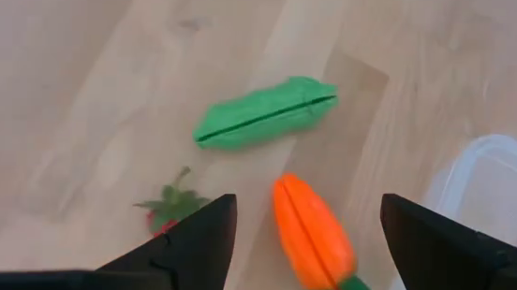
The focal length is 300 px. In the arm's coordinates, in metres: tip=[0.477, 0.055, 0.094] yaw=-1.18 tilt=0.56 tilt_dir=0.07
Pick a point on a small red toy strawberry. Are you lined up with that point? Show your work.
Small red toy strawberry: pixel (181, 202)
Spot straight below the gripper: (279, 211)
Error right in the picture ≈ -0.057 m
Error up in the picture ≈ 0.005 m
Picture right, in the arm's axes = (cos(yaw), sin(yaw)) = (cos(-1.18), sin(-1.18)) = (0.381, -0.925)
Picture up, in the arm's axes = (-sin(yaw), cos(yaw)) = (0.925, 0.381)
Move = error right * picture right + error up * picture up = -0.057 * (0.381, -0.925) + 0.005 * (0.925, 0.381) = (-0.017, 0.055) m
Goal = tip + move = (0.477, 0.055) + (-0.017, 0.055) = (0.460, 0.110) m
Distance to move = sqrt((-0.017)^2 + 0.055^2) = 0.058 m
Lined up (within 0.02 m)? 0.058 >= 0.02, so no
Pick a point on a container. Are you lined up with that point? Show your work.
Container: pixel (505, 192)
Spot straight below the gripper: (279, 211)
Error right in the picture ≈ 0.181 m
Error up in the picture ≈ 0.013 m
Picture right, in the arm's axes = (cos(yaw), sin(yaw)) = (cos(-1.18), sin(-1.18)) = (0.381, -0.925)
Picture up, in the arm's axes = (-sin(yaw), cos(yaw)) = (0.925, 0.381)
Move = error right * picture right + error up * picture up = 0.181 * (0.381, -0.925) + 0.013 * (0.925, 0.381) = (0.081, -0.162) m
Goal = tip + move = (0.477, 0.055) + (0.081, -0.162) = (0.558, -0.107) m
Distance to move = sqrt(0.081^2 + (-0.162)^2) = 0.181 m
Lined up (within 0.02 m)? 0.181 >= 0.02, so no
